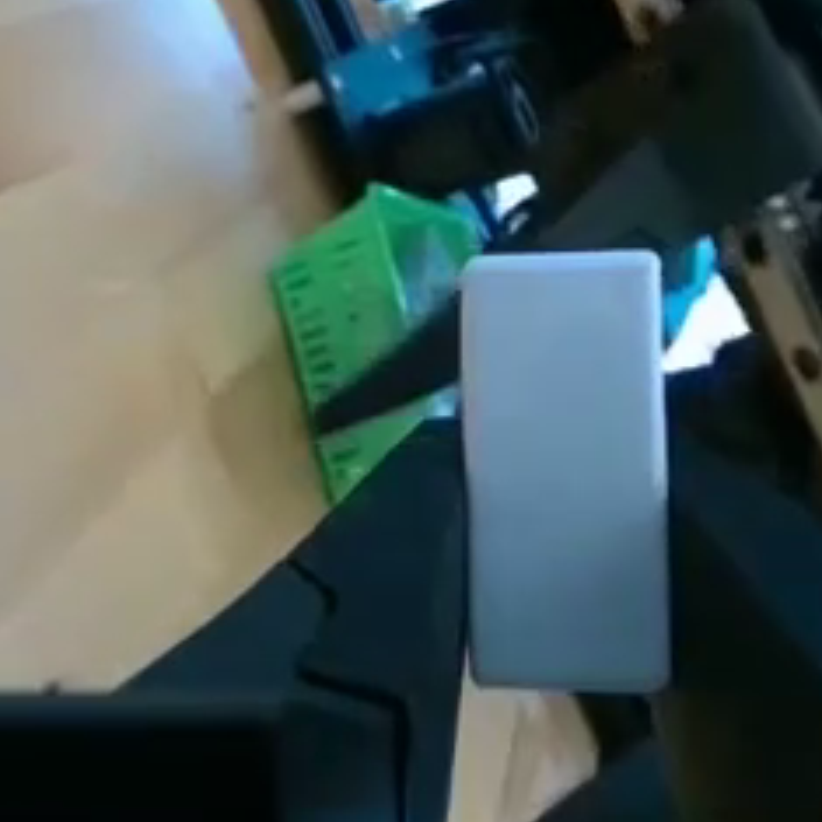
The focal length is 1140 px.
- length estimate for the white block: 3.4 centimeters
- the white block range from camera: 9.0 centimeters
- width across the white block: 1.6 centimeters
